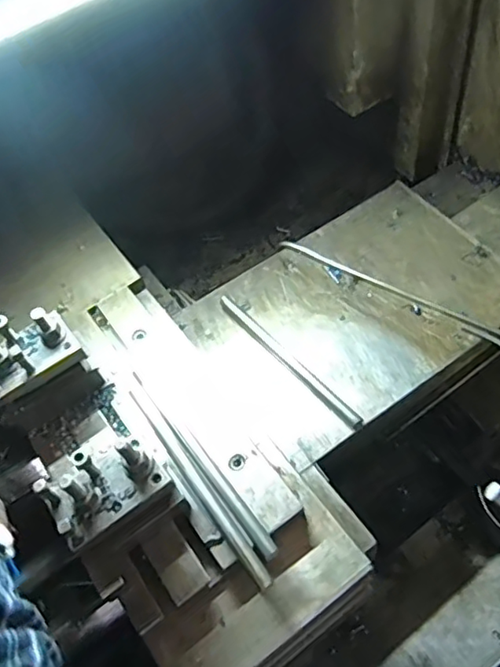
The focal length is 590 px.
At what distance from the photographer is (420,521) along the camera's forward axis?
0.875 metres

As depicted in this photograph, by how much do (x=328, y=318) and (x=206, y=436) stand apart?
264 mm

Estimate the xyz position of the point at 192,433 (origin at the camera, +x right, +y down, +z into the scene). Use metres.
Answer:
(-0.058, 0.103, 0.602)

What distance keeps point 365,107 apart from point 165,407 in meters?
0.615

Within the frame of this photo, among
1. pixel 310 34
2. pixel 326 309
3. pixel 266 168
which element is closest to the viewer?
pixel 326 309

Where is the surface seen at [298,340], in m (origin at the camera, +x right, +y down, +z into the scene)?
(0.063, 0.011, 0.758)

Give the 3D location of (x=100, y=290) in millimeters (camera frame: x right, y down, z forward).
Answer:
(-182, -51, 746)

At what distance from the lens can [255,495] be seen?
1.830 ft

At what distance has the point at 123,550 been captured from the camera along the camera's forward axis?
542 mm

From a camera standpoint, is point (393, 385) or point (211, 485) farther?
point (393, 385)

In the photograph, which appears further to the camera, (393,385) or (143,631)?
(393,385)

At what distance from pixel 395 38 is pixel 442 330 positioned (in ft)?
1.481

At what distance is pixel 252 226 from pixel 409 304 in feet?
1.714

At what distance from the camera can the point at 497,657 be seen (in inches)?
27.78

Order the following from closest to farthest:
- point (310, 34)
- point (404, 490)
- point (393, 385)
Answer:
point (393, 385), point (404, 490), point (310, 34)

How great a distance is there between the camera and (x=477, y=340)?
2.401 feet

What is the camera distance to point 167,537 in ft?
1.803

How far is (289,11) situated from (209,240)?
1.402ft

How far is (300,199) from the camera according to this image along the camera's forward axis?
3.996ft

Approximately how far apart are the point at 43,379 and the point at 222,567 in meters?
0.253

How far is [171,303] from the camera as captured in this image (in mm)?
829

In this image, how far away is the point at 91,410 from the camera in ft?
2.102
